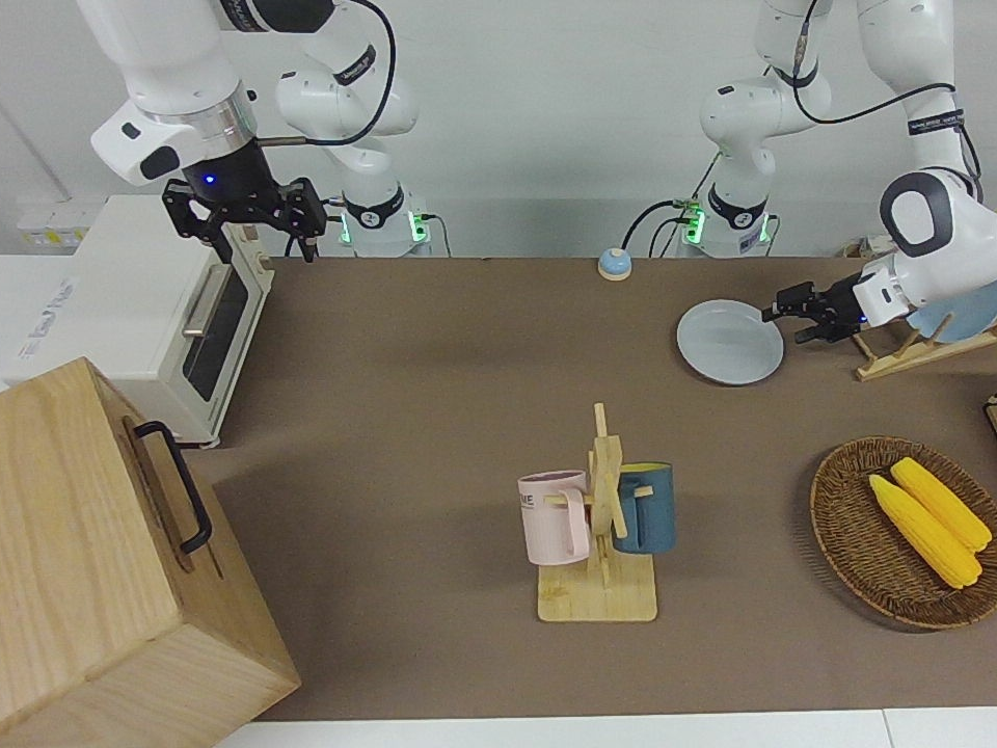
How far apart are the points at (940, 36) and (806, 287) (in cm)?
35.5
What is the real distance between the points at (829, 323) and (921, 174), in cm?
25.6
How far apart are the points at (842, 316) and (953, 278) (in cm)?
15.9
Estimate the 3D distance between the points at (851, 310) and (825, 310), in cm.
4.8
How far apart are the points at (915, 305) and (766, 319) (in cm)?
21.7
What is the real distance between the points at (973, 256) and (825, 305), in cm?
21.2
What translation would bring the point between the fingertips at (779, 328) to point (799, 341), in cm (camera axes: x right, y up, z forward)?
3.8, -2.1, 1.2
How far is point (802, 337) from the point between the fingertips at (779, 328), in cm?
4.6
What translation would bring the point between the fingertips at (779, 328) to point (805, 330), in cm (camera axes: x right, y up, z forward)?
4.8, -0.3, 1.0
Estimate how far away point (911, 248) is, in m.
0.86
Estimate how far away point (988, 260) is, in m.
0.81
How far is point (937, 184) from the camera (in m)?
0.83
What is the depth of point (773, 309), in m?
1.03
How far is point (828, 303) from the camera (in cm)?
98.2
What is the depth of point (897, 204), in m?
0.86
